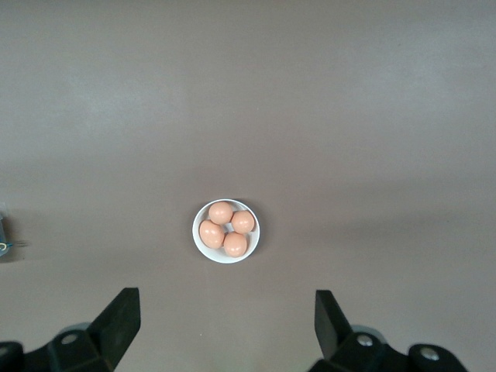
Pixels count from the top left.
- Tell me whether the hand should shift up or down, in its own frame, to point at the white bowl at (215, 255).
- Down
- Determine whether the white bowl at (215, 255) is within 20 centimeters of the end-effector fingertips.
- No
